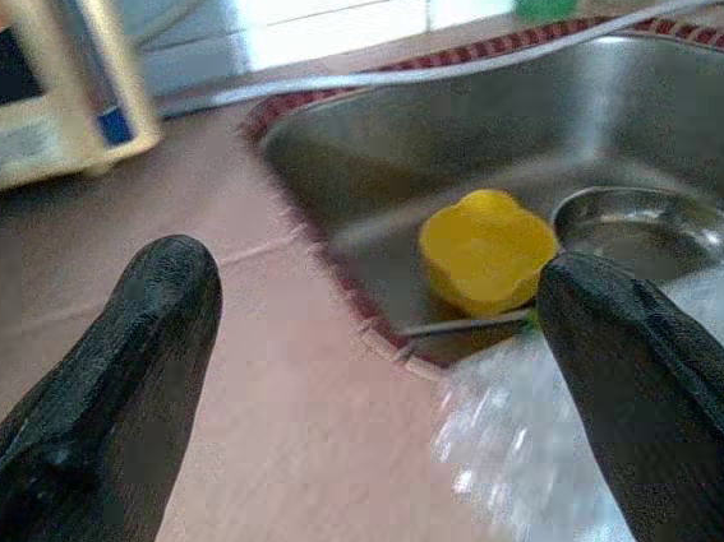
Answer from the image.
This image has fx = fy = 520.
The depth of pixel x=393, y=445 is 6.2 inches.
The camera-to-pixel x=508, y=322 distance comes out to 15.0 inches.
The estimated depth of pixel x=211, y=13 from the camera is 15.8 inches.
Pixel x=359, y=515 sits 5.6 inches from the camera.
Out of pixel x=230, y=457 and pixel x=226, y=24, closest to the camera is pixel x=230, y=457.
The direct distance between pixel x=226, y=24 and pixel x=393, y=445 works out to 14.9 inches.
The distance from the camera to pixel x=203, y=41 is 16.1 inches.
